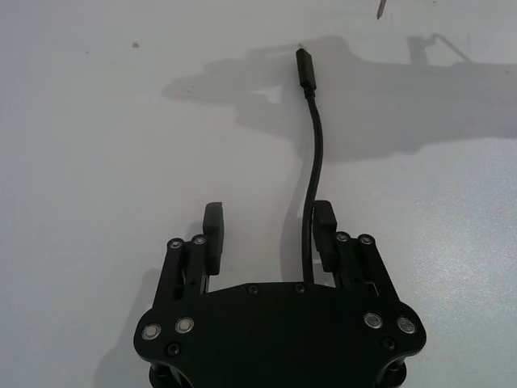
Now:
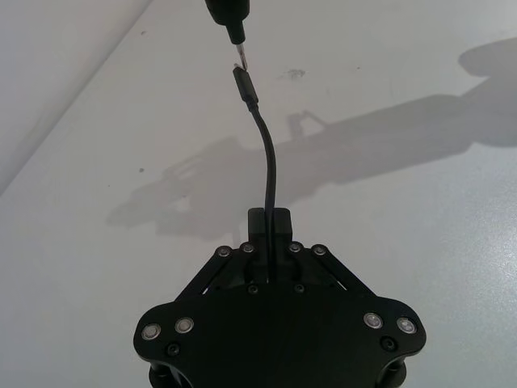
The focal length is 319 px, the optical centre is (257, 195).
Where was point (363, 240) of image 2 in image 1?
[411, 200]
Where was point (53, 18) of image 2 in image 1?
out of view
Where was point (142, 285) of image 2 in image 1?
[127, 183]
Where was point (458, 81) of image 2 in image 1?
out of view
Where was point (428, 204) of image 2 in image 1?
[493, 182]
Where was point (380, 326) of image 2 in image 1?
on the gripper
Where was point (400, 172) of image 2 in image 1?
[467, 137]
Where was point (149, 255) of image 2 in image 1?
[144, 150]
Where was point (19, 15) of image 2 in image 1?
out of view
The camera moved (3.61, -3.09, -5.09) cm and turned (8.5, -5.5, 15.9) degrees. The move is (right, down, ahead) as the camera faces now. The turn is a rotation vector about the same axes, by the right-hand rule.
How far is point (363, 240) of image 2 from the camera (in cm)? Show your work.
Match in image 1: (411, 200)
Lens distortion: small
Corrected for the turn = (411, 200) rotated by (-8.5, 5.5, -15.9) degrees = (453, 199)
Parallax in x = 453 - 363 = 90 px
Pixels from centre = 453 - 257 = 196 px
Depth = (focal length * move right - pixels from centre * move ahead) / parallax = (319 * 3.61 - 196 * (-5.09)) / 90 = (1151.59 - (-997.64)) / 90 = 2149.23 / 90 = 23.9 cm
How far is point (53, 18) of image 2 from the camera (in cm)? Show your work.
Match in image 1: out of view, so can't triangulate
Depth ≈ 47.2 cm
